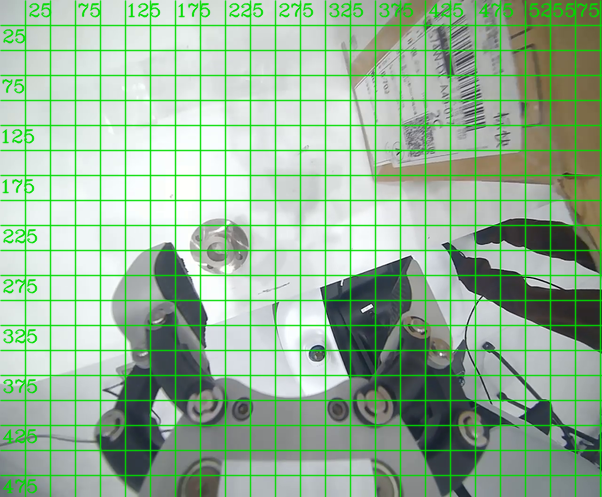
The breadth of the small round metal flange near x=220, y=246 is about 2.3 in.
